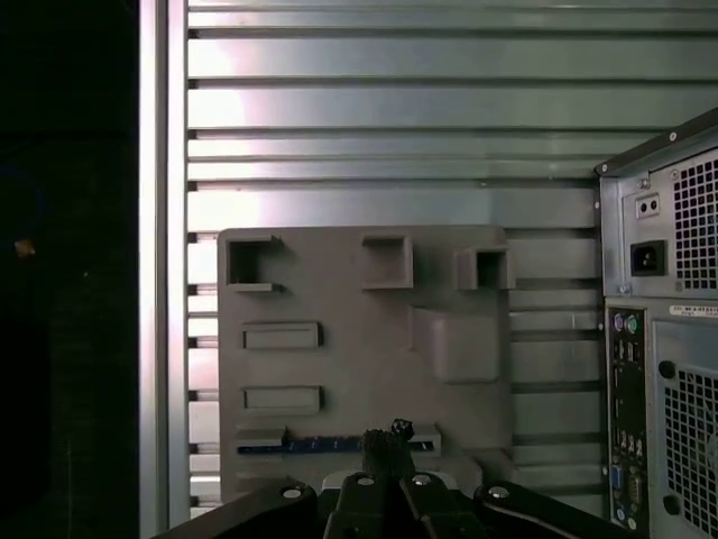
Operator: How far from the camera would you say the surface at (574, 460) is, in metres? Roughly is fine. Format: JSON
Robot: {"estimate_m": 0.34}
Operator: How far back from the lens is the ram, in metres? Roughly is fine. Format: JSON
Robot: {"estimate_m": 0.31}
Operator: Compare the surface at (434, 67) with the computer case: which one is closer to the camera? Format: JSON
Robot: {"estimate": "computer case"}
